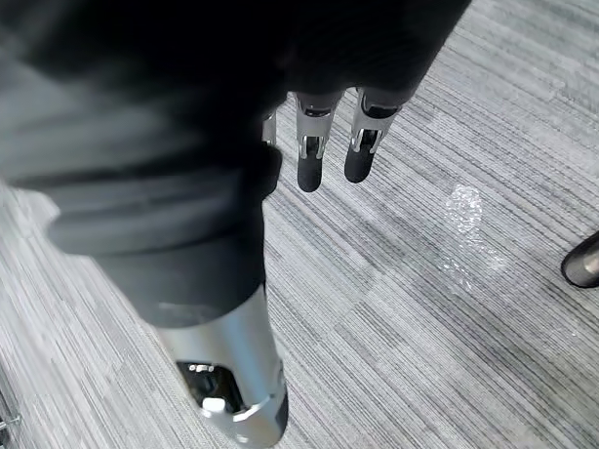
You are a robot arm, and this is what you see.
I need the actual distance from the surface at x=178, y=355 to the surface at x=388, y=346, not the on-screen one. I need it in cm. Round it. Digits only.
54
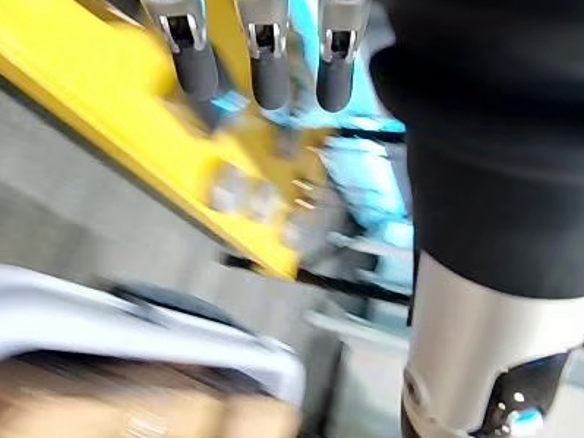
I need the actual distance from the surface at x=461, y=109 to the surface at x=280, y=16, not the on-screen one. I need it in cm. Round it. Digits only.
9
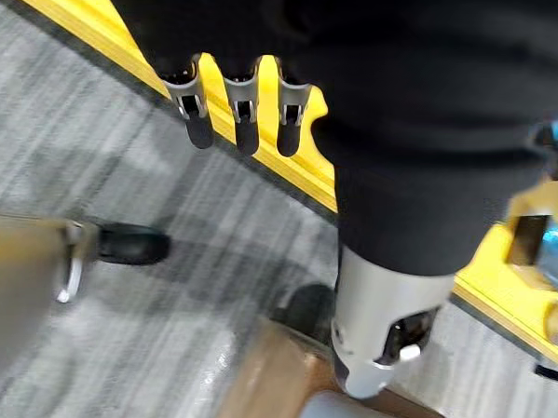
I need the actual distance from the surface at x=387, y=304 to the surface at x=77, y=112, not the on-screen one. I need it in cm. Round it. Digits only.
60
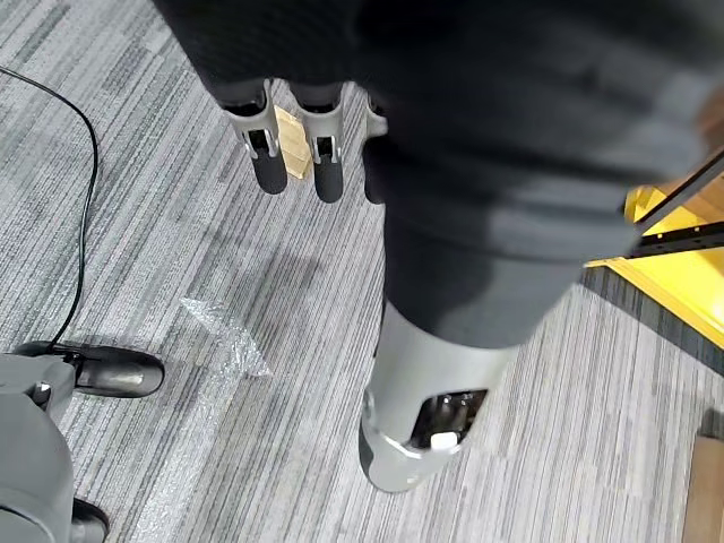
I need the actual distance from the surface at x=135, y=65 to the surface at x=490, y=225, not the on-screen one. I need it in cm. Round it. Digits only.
80
